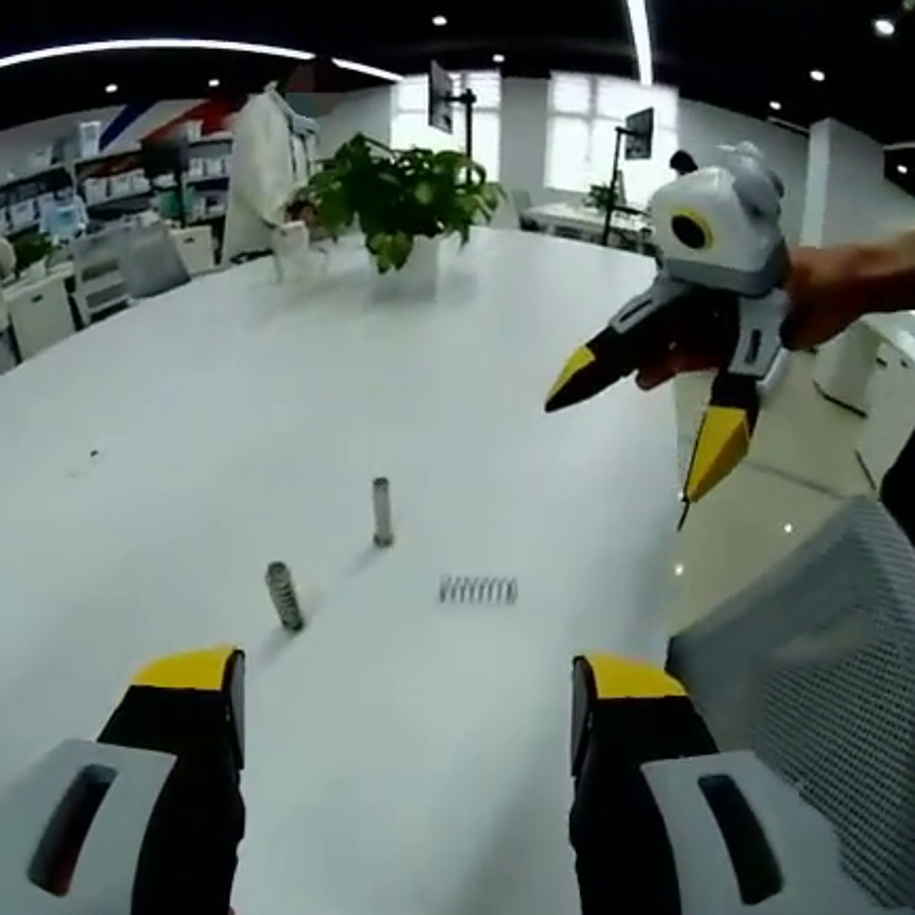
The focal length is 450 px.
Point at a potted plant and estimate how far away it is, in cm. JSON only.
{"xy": [412, 197], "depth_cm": 69.9}
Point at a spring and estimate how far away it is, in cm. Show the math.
Pixel: (496, 591)
Opposite edges: (439, 590), (517, 590)
Size in pixels = 517 - 439 = 78 px
True size ≈ 5.5 cm
Distance = focal length × true size / size in pixels = 450 × 5.5 / 78 = 31.7 cm
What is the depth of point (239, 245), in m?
1.389
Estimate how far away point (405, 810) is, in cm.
17.5
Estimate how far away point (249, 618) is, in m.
0.272
